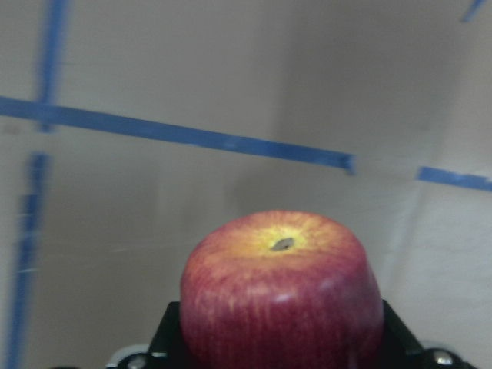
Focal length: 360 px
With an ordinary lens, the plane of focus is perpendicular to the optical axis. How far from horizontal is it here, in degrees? 17
